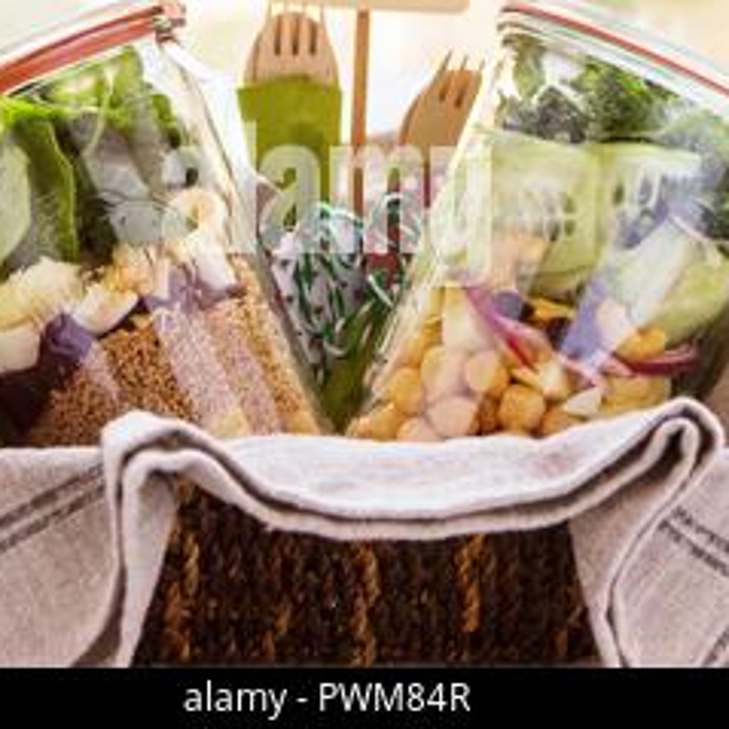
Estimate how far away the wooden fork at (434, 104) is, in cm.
110.2
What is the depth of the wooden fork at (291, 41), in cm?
108.0
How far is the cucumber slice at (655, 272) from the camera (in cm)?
97.2
